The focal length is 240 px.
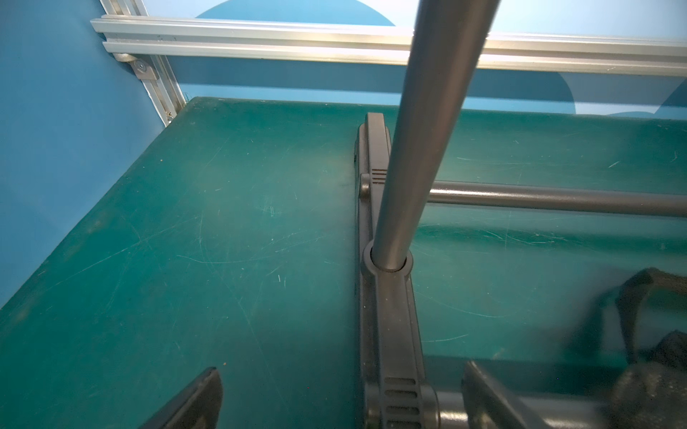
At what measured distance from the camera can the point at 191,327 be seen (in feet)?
0.521

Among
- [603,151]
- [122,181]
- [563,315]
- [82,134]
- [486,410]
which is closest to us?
[486,410]

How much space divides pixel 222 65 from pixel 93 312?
1.028 feet

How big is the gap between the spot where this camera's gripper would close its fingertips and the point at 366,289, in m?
0.058

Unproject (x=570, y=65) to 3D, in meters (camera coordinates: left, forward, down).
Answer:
(-0.284, 0.295, -0.191)

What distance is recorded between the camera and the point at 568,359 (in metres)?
0.152

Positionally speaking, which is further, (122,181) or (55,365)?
(122,181)

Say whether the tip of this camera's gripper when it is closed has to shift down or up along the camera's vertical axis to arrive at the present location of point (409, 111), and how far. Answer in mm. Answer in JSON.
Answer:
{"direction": "up", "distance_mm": 91}

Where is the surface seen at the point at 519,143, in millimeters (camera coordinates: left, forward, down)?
(-220, 293, -100)

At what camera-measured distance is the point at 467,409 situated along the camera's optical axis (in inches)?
3.34

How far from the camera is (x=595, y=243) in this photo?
20.6 cm

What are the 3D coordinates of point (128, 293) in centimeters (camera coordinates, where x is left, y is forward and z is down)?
(15.0, 17.2, 4.1)

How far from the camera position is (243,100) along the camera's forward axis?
0.340m

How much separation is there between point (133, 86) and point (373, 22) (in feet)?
1.062

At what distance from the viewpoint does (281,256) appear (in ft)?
0.627

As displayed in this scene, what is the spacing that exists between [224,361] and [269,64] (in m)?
0.339

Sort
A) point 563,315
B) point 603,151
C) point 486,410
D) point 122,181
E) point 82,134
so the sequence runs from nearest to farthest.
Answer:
point 486,410 → point 563,315 → point 122,181 → point 82,134 → point 603,151

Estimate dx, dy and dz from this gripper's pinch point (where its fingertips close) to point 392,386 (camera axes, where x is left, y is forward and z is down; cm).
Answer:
(-2.5, 1.6, 1.7)

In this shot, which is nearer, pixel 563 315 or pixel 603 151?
pixel 563 315

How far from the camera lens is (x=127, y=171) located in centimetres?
24.8

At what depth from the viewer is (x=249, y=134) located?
11.45 inches

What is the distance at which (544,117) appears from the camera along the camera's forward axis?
33.4cm

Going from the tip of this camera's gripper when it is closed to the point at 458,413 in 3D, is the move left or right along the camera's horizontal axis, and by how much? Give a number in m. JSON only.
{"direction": "right", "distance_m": 0.055}

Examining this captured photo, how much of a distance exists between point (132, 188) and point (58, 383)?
15.8cm

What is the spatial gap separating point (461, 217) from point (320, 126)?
0.646ft

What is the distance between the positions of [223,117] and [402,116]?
29.8cm
